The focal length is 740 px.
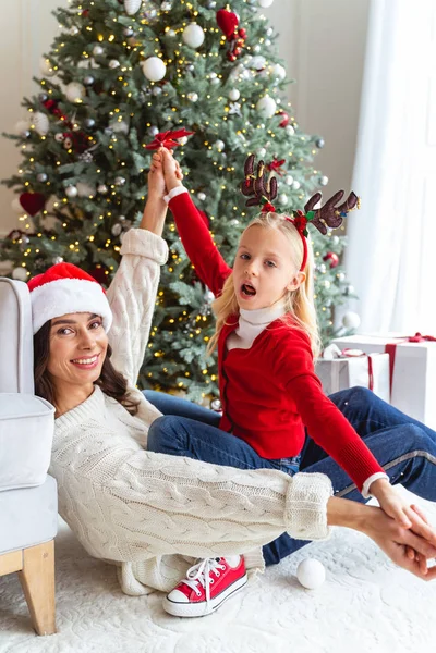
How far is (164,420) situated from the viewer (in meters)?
1.70

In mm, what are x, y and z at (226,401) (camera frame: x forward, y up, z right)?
(1777, -180, 20)

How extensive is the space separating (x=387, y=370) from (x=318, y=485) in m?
1.49

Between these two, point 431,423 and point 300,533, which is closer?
point 300,533

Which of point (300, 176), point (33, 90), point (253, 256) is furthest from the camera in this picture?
point (33, 90)

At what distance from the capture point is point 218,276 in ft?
6.64

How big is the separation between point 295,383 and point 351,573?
25.4 inches

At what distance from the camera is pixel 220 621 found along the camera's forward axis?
1584mm

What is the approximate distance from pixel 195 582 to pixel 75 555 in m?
0.44

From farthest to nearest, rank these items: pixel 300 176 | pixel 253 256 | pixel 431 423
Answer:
pixel 300 176, pixel 431 423, pixel 253 256

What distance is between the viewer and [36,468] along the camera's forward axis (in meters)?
1.43

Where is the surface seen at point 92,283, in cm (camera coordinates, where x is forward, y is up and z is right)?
(173, 10, -30)

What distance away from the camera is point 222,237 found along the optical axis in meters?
3.00

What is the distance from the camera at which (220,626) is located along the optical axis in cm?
157

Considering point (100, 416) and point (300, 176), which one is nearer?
point (100, 416)

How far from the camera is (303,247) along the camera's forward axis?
5.72 feet

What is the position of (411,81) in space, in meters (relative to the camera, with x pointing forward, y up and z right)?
(3.64, 1.21, 0.96)

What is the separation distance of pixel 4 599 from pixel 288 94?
3.40 metres

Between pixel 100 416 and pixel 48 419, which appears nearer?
pixel 48 419

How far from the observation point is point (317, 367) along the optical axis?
109 inches

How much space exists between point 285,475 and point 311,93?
10.9ft

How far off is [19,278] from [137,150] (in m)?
0.76

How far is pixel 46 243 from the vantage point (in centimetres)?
310
